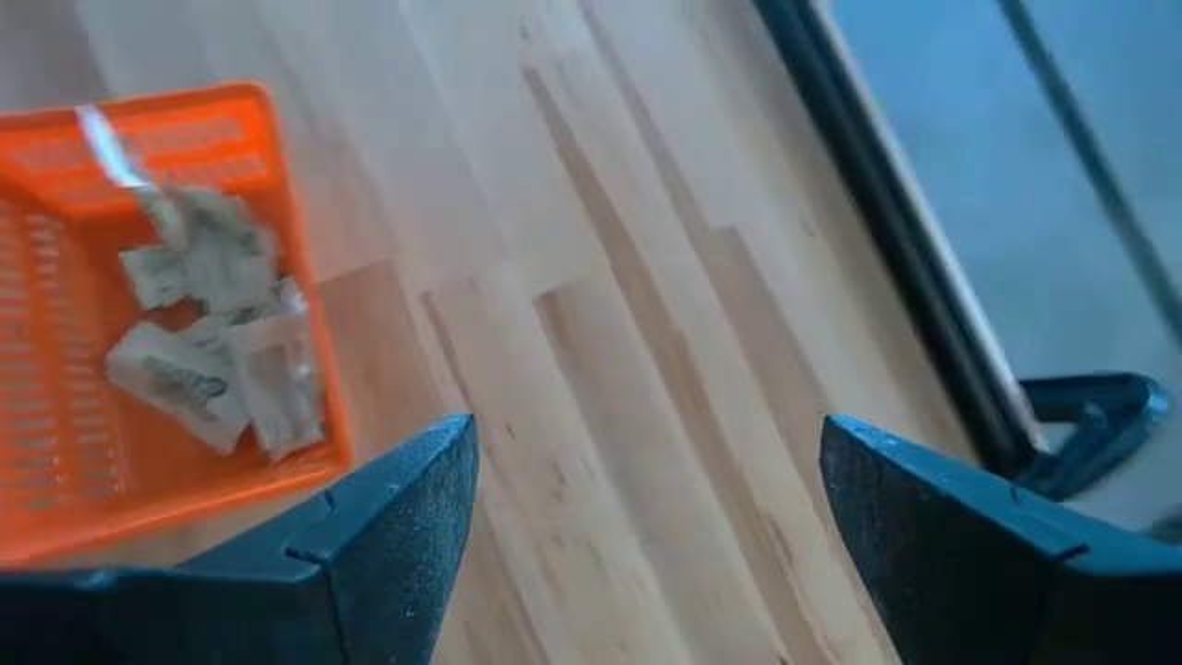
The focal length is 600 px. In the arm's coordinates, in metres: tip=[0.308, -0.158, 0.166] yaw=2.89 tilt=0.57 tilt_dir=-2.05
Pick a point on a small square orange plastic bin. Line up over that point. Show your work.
Small square orange plastic bin: pixel (113, 477)
Going straight down, the gripper lands at: (566, 448)
Gap right in the image ≈ -0.187 m
Gap up in the image ≈ -0.013 m
Image right, in the arm's axes = (cos(yaw), sin(yaw)) = (cos(2.89), sin(2.89)) = (-0.969, 0.249)
Image up, in the arm's axes = (-sin(yaw), cos(yaw)) = (-0.249, -0.969)
Move = gap right × image right + gap up × image up = -0.187 × (-0.969, 0.249) + (-0.013) × (-0.249, -0.969) = (0.184, -0.034) m
Goal = tip + move = (0.308, -0.158) + (0.184, -0.034) = (0.492, -0.192) m
Distance to move = √(0.184² + (-0.034)²) = 0.187 m
Lined up before the move (within 0.02 m)? 0.187 ≥ 0.02, so no
